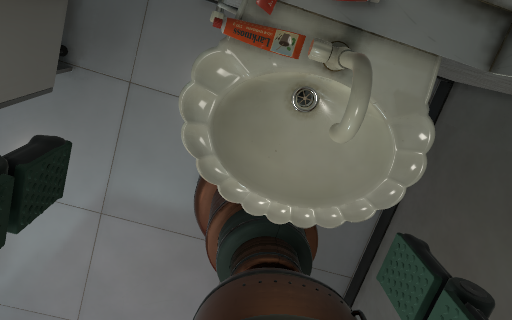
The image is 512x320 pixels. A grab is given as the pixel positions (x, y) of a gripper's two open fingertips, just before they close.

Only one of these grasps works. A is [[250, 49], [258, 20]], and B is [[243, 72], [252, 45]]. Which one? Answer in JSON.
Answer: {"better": "A", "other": "finger_hits_object"}

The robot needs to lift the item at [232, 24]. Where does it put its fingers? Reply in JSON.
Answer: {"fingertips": [[247, 55], [259, 12]]}

